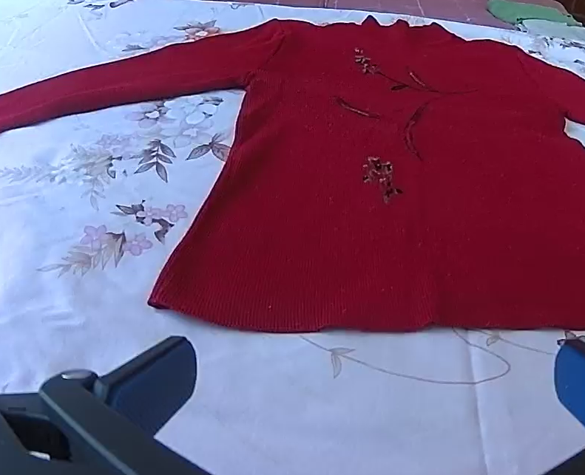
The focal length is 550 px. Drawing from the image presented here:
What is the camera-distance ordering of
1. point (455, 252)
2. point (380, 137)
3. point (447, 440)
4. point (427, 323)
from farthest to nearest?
point (380, 137), point (455, 252), point (427, 323), point (447, 440)

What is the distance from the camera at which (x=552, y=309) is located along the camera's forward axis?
0.32m

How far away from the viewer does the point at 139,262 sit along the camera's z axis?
0.35m

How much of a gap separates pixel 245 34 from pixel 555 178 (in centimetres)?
41.3

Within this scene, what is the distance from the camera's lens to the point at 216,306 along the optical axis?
1.047ft

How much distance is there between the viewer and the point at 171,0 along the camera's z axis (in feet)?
2.51

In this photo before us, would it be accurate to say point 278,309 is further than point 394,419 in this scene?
Yes

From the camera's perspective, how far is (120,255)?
35.4 cm

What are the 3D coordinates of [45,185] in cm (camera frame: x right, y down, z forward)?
(-20.1, -4.0, 41.4)

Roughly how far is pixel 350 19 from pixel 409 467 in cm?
63.5

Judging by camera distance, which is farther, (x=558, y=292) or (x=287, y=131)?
(x=287, y=131)

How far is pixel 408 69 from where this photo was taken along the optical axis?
0.59 m

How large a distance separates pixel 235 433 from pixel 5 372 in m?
0.14

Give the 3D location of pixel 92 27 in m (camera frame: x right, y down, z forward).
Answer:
(-0.278, -0.275, 0.673)

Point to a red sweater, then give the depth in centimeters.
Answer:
(393, 185), 41.5 centimeters

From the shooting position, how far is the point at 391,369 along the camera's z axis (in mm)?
287

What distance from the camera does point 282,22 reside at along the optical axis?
66.3 centimetres

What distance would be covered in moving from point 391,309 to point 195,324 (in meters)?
0.11

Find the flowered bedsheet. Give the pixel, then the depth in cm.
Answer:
(24, 244), 35.7 cm
